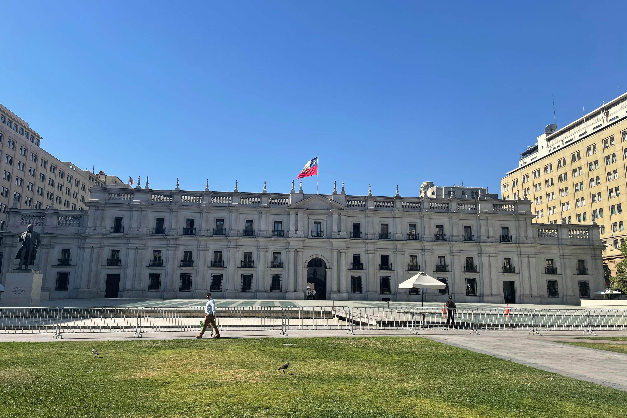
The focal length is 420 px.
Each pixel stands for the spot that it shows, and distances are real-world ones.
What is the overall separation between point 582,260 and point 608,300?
1436cm

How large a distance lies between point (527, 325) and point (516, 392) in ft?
46.0

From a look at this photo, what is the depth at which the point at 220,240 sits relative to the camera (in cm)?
4966

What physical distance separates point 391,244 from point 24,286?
121 ft

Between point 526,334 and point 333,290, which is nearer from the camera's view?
point 526,334

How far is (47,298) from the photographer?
36.8m

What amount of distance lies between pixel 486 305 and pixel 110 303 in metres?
36.7

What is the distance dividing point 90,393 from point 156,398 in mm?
1433

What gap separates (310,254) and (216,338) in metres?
33.3

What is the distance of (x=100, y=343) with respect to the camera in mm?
15086

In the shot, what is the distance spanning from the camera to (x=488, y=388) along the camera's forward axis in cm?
905

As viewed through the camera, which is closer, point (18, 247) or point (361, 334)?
point (361, 334)

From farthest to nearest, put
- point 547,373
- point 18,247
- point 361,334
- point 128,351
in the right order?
point 18,247
point 361,334
point 128,351
point 547,373

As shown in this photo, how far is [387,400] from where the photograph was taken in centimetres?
805

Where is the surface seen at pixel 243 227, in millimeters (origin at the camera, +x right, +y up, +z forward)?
(-8513, -2215, 50469)

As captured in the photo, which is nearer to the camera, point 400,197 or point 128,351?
point 128,351

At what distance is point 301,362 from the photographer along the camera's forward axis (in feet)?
38.8

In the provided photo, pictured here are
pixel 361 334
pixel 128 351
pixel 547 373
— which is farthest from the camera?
pixel 361 334

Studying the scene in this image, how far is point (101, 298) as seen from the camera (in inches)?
1818

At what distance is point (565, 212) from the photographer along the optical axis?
68312 mm

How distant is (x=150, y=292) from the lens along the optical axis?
47750 millimetres

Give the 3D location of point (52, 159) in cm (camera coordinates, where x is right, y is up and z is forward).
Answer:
(-4601, 869, 7350)

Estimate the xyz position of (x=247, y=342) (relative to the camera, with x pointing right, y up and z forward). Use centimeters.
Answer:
(-249, -506, 1577)
